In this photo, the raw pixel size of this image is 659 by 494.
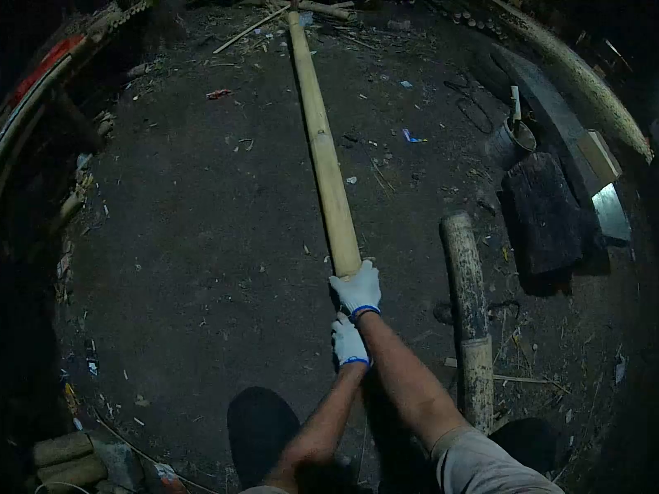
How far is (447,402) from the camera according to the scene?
0.294 m

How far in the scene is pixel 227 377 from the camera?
0.549m

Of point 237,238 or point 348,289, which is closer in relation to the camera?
point 348,289

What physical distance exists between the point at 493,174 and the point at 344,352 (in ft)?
2.933

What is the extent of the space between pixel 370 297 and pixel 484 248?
49.3 centimetres

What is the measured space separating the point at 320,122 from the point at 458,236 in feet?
1.751

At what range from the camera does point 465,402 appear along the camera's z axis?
0.530 meters

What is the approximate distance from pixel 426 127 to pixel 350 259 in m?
0.684

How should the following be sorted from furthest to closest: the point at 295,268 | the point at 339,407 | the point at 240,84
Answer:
the point at 240,84, the point at 295,268, the point at 339,407

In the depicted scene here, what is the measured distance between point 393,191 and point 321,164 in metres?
0.257

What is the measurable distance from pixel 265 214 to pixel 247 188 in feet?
0.336

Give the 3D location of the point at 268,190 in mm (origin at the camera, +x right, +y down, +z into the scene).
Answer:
(-180, -169, 723)

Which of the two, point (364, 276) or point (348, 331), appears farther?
point (364, 276)

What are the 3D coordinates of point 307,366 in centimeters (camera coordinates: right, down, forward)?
(-6.0, 31.2, 60.8)

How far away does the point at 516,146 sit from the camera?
724 millimetres

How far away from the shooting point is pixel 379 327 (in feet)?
1.496

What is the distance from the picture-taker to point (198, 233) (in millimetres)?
661

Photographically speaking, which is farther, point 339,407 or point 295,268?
point 295,268

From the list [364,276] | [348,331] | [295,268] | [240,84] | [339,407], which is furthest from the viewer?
[240,84]

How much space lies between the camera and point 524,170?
62.6cm

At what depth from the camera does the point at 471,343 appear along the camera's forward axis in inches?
22.18

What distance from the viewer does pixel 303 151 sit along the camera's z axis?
0.772 meters

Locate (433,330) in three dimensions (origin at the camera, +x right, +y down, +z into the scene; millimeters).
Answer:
(295, 237, 651)
